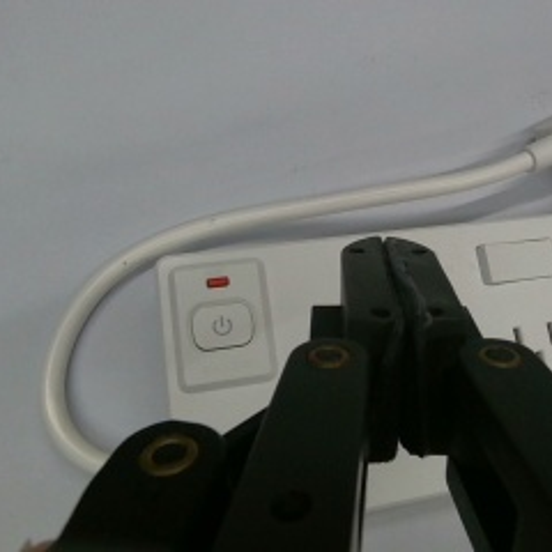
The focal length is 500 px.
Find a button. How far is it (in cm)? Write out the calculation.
Pixel: (221, 327)
Edge pixels: (192, 328), (251, 324)
Span in the image = √((251 - 192)² + (328 - 324)²) = 59 px
Real span ≈ 1.8 cm
Depth = focal length × real span / span in the image = 500 × 1.8 / 59 = 15.3 cm
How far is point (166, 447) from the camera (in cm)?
6.0
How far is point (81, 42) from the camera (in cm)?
19.1
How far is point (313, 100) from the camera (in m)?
0.202
